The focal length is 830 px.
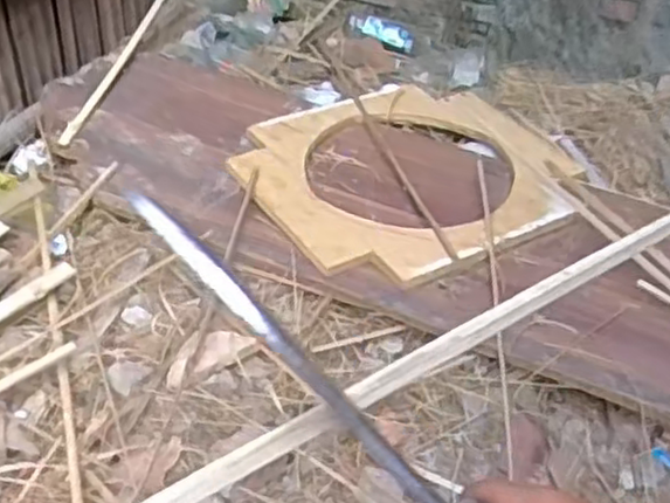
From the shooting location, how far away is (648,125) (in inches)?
57.75

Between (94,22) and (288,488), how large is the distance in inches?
39.88

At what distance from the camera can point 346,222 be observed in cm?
119.3

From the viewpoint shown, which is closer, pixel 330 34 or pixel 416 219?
pixel 416 219

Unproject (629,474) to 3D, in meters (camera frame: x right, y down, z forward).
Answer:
(0.349, 0.264, 0.969)

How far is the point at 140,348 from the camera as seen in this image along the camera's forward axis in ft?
3.454

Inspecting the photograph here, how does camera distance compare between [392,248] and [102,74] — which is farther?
[102,74]

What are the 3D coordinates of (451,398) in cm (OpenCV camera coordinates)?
(14.5, 18.2, 102.1)

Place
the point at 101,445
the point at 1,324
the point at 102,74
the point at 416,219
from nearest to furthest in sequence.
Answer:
1. the point at 101,445
2. the point at 1,324
3. the point at 416,219
4. the point at 102,74

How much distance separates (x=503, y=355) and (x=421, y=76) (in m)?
0.792

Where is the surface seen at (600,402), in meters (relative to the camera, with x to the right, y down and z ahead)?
(0.334, 0.191, 1.030)

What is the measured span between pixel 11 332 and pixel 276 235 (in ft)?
1.205

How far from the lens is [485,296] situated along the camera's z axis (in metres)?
1.090

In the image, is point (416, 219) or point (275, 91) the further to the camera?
point (275, 91)

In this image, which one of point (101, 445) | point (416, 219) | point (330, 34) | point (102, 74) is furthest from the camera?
point (330, 34)

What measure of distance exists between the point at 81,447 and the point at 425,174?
65.5cm

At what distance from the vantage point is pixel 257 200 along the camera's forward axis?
1217 millimetres

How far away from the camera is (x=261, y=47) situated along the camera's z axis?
1660mm

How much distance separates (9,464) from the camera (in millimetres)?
913

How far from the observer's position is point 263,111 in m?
1.461

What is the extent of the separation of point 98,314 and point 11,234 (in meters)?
0.191

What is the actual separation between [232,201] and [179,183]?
0.098 meters

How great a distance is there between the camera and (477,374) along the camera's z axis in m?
1.050
